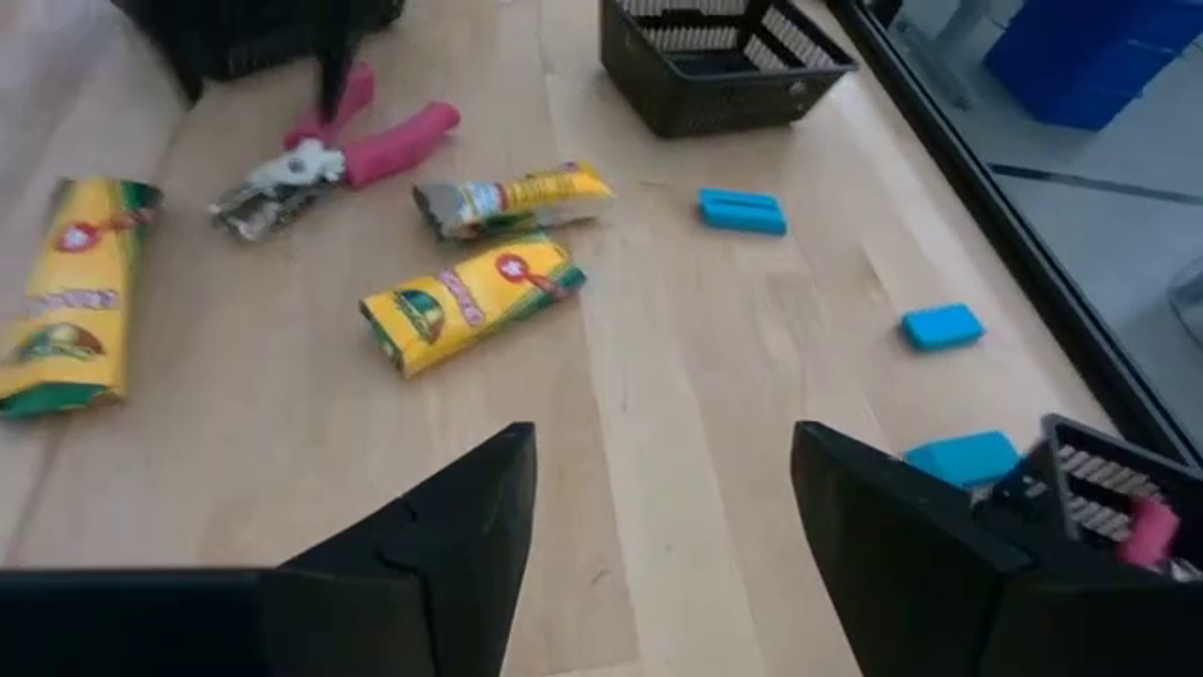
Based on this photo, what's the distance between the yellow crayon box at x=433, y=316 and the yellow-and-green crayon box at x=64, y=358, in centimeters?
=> I get 11.8cm.
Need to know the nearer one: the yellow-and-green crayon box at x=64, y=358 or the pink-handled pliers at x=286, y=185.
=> The yellow-and-green crayon box is closest.
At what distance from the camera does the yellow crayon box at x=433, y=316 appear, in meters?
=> Estimated at 0.243m.
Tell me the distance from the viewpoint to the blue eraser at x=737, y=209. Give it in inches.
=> 13.9in.
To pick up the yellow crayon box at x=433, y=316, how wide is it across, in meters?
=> It measures about 0.031m.
